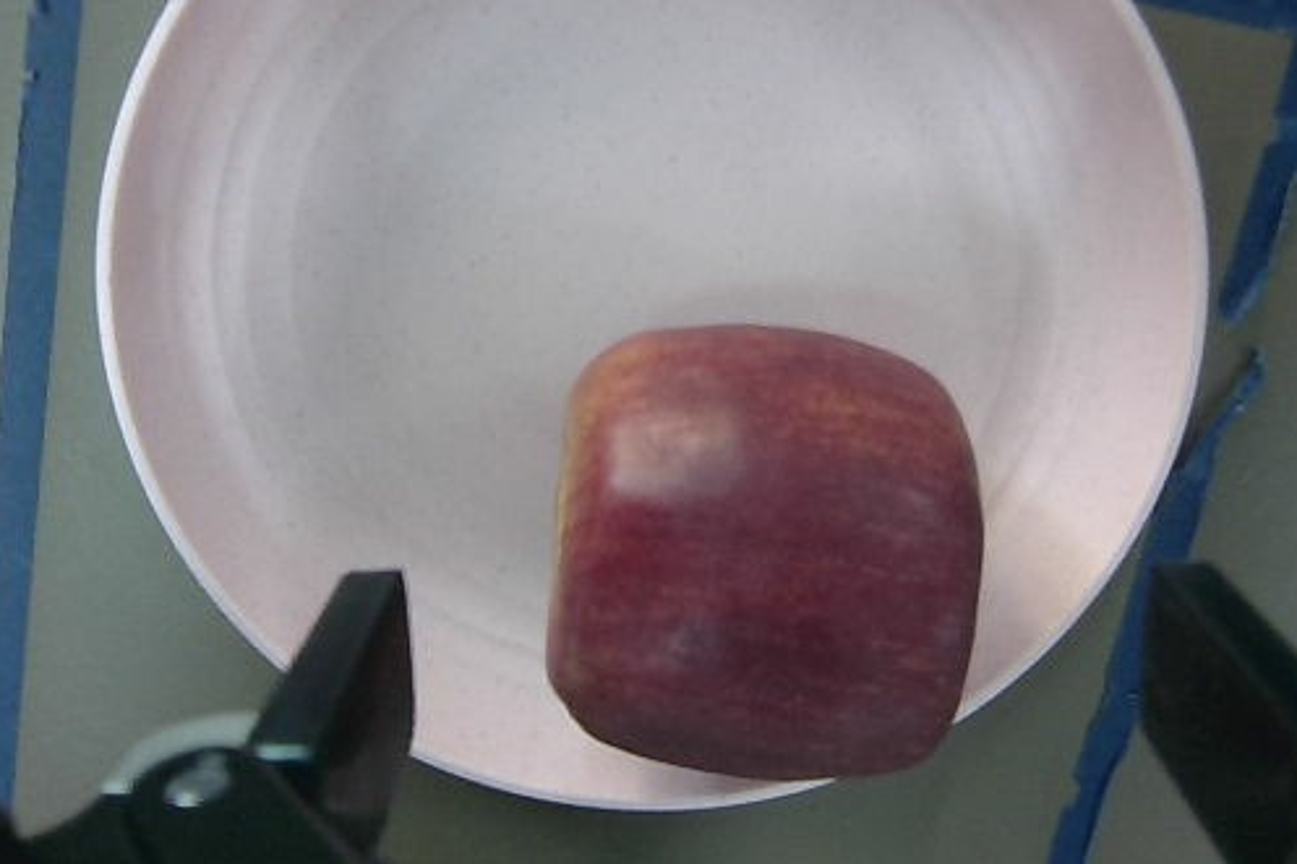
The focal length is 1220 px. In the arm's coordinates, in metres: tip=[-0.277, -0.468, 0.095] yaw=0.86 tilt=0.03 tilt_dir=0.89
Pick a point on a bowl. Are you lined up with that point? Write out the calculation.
Bowl: at (619, 32)
Going straight down, the gripper lands at: (764, 566)
Gap right in the picture ≈ -0.021 m
Gap up in the picture ≈ 0.075 m
Picture right, in the arm's axes = (cos(yaw), sin(yaw)) = (cos(0.86), sin(0.86)) = (0.652, 0.758)
Picture up, in the arm's axes = (-sin(yaw), cos(yaw)) = (-0.758, 0.652)
Move = gap right · picture right + gap up · picture up = -0.021 · (0.652, 0.758) + 0.075 · (-0.758, 0.652) = (-0.071, 0.033) m
Target = tip + move = (-0.277, -0.468) + (-0.071, 0.033) = (-0.348, -0.435) m
Length of the move = √((-0.071)² + 0.033²) = 0.078 m
Lined up (within 0.02 m)? 0.078 ≥ 0.02, so no
